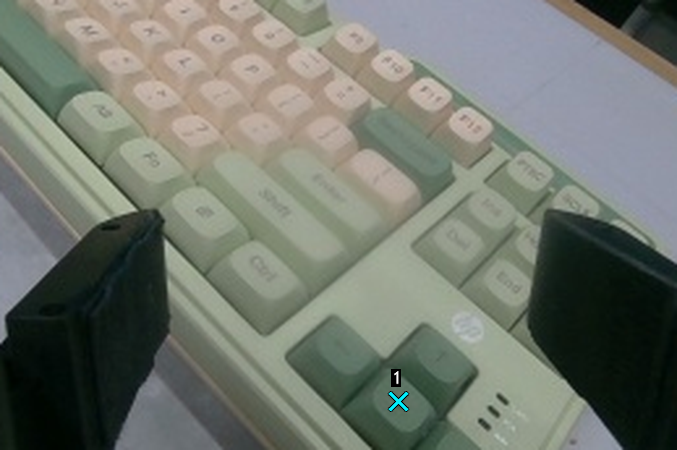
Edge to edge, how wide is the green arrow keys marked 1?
About 1.7 cm

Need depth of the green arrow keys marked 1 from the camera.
About 13.7 cm

